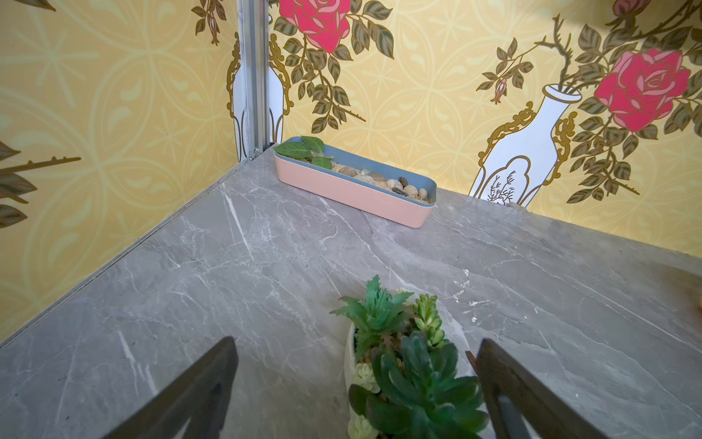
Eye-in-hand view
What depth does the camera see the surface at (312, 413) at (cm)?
about 17.7 cm
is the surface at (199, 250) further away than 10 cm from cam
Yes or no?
yes
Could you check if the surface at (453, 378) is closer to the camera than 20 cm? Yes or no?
yes
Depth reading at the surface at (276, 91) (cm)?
about 50.4 cm
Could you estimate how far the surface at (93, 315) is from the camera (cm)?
about 20.0 cm
